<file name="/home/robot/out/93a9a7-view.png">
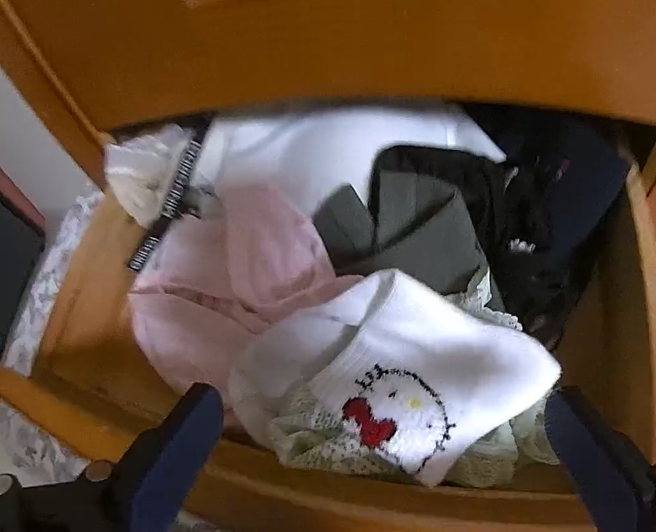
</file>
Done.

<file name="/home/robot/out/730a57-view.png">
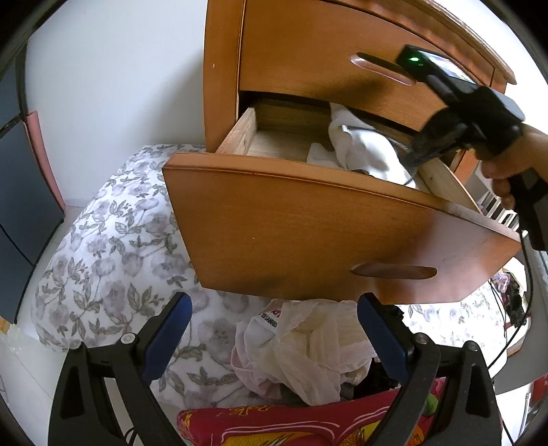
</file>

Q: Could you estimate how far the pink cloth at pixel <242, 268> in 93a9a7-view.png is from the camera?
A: The camera is 18.8 cm from the pink cloth at pixel <242, 268> in 93a9a7-view.png.
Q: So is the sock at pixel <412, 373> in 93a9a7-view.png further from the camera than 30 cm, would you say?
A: no
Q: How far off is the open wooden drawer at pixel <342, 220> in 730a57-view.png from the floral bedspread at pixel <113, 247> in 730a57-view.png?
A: It's about 45.5 cm.
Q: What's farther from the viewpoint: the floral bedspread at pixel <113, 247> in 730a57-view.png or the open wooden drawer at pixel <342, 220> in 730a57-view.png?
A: It's the floral bedspread.
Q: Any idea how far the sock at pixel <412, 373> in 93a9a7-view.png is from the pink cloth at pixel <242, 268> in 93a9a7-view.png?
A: It comes to 9.3 cm.
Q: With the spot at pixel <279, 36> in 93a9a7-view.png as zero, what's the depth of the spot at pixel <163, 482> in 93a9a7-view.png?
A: My estimate is -9.0 cm.
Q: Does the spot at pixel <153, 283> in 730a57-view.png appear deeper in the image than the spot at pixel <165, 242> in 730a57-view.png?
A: no
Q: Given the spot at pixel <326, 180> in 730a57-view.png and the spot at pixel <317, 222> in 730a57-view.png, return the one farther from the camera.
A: Probably the spot at pixel <317, 222> in 730a57-view.png.
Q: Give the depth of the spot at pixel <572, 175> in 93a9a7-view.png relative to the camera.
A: I'd estimate 18.6 cm.
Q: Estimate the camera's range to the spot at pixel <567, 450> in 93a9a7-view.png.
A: It's about 8.5 cm away.
